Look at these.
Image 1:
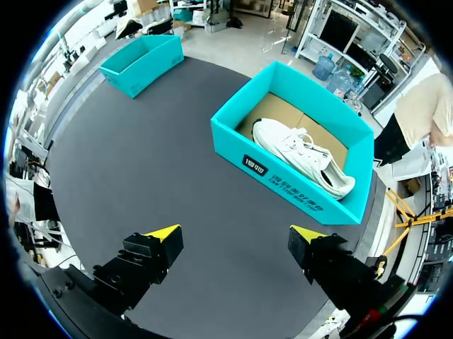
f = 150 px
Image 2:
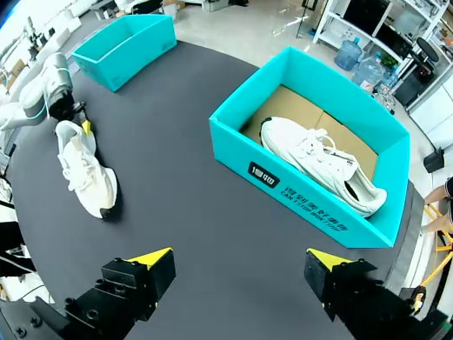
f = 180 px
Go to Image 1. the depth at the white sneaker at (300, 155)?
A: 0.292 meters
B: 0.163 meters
A
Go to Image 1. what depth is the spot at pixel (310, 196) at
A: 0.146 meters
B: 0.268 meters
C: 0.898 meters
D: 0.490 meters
B
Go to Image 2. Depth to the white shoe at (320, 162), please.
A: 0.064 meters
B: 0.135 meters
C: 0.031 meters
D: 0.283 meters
D
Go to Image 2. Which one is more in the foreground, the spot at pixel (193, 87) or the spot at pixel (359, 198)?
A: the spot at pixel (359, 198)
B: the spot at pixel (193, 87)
A
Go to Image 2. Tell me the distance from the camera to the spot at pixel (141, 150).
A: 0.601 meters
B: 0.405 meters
B
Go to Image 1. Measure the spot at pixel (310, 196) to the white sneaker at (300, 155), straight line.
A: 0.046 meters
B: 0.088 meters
B
